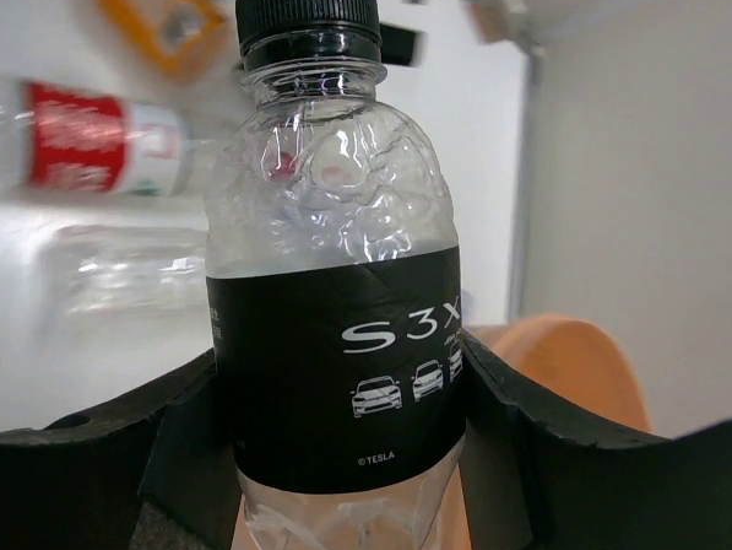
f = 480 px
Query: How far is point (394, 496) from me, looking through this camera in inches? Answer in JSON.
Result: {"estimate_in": 3.8}
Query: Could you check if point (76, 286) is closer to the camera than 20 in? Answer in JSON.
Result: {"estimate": true}
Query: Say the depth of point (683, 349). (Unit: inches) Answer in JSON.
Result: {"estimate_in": 20.8}
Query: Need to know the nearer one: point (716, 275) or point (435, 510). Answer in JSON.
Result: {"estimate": "point (435, 510)"}
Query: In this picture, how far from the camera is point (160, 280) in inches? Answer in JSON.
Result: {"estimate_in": 14.3}
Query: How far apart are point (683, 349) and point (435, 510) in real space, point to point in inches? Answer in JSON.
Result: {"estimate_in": 21.4}
